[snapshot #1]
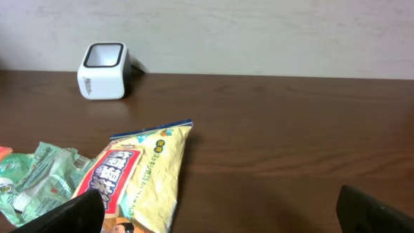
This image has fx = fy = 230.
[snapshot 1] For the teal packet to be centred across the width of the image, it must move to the right.
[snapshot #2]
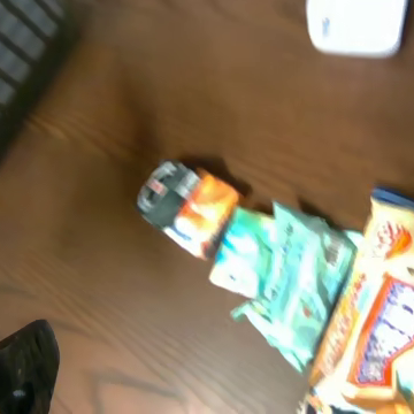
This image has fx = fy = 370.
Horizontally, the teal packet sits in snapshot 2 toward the right.
